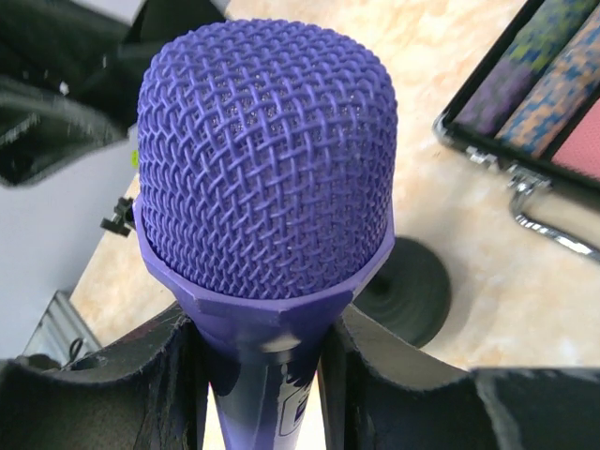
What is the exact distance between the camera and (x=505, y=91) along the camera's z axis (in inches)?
14.32

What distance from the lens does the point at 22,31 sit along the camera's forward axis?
0.585ft

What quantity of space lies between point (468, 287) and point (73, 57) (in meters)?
0.341

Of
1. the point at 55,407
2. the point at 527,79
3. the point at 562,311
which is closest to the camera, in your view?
the point at 55,407

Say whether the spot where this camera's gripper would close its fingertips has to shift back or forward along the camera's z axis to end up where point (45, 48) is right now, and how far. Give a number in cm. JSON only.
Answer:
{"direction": "forward", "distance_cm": 3.5}

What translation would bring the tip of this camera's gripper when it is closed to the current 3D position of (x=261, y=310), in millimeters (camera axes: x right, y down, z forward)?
(7, -8, -87)

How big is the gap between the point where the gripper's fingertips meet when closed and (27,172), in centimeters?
13.5

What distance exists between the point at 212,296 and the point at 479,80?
40.7cm

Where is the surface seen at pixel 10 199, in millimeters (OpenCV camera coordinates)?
(-504, -45, 673)

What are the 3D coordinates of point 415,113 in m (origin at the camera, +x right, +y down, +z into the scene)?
(0.129, -0.124, 0.462)

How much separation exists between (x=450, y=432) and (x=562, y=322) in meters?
0.335

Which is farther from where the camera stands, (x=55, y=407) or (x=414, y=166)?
(x=414, y=166)

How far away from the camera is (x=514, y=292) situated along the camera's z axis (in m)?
0.345

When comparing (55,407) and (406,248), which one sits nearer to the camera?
(55,407)

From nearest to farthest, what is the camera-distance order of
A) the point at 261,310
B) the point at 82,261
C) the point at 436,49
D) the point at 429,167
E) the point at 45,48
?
the point at 261,310 < the point at 45,48 < the point at 429,167 < the point at 436,49 < the point at 82,261

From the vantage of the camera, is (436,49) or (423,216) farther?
(436,49)

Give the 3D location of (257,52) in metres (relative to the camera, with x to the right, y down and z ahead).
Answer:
(-0.006, -0.023, 0.055)

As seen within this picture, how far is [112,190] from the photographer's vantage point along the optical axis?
795mm

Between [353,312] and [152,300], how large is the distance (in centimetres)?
56.3

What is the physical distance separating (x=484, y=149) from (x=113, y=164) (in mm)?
678

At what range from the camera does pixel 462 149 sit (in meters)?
0.386

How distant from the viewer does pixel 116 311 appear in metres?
0.648

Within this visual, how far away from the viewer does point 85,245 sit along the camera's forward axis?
0.793 m

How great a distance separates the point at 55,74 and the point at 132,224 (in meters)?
0.176

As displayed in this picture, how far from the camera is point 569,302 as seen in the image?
12.65 inches

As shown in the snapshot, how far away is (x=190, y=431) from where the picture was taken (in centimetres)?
9.4

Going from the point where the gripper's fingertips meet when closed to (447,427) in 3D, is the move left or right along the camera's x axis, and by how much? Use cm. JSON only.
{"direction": "right", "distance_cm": 2.9}
